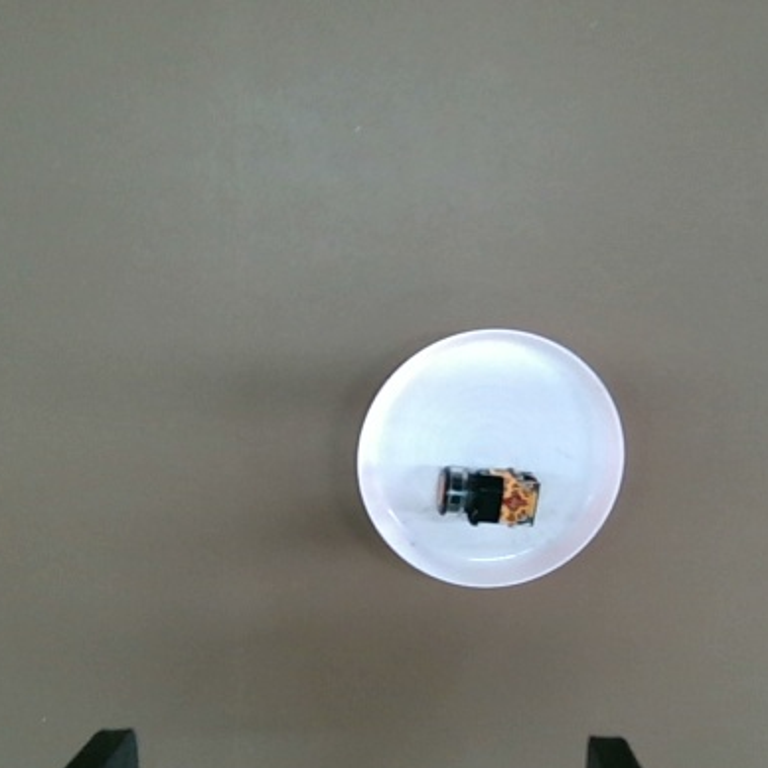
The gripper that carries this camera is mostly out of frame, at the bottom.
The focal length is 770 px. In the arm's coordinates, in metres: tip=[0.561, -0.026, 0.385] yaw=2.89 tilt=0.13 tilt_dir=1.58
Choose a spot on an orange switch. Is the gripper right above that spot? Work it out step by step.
Orange switch: at (492, 496)
Spot straight below the gripper: (379, 432)
Error right in the picture: about 0.076 m
Error up in the picture: about -0.041 m
Picture right, in the arm's axes = (cos(yaw), sin(yaw)) = (cos(2.89), sin(2.89)) = (-0.969, 0.249)
Picture up, in the arm's axes = (-sin(yaw), cos(yaw)) = (-0.249, -0.969)
Move = error right * picture right + error up * picture up = 0.076 * (-0.969, 0.249) + (-0.041) * (-0.249, -0.969) = (-0.063, 0.059) m
Goal = tip + move = (0.561, -0.026) + (-0.063, 0.059) = (0.498, 0.033) m
Distance to move = sqrt((-0.063)^2 + 0.059^2) = 0.086 m
Lined up (within 0.02 m)? 0.086 >= 0.02, so no
